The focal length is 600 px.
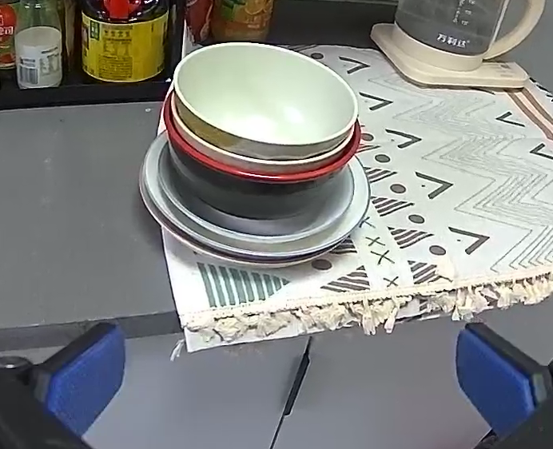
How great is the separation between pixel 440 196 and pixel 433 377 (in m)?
0.25

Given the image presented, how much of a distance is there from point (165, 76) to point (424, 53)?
13.92 inches

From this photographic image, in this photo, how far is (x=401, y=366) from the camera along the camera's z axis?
66.0 cm

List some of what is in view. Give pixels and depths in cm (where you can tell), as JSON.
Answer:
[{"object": "patterned mat", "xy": [483, 176], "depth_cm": 64.4}, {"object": "pale green bowl", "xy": [264, 101], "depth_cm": 52.2}, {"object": "glass kettle", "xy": [459, 3]}]

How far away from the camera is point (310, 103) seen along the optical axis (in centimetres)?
50.6

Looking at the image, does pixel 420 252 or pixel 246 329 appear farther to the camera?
pixel 420 252

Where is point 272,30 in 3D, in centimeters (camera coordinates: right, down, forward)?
(-0.7, -27.0, 80.0)

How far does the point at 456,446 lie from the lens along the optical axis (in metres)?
0.97

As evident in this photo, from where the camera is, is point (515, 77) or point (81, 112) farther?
point (515, 77)

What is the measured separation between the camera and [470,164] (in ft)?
2.14

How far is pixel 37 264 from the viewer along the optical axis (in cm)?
45.7

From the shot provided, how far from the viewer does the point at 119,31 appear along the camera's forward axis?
0.58m

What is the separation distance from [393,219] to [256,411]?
0.851ft

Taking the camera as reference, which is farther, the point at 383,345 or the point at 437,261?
the point at 383,345

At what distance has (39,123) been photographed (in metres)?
0.59

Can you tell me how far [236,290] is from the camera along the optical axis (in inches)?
18.37

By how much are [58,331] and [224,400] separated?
22.9 centimetres

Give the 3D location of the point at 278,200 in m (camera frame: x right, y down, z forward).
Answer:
(0.001, -0.018, 0.449)
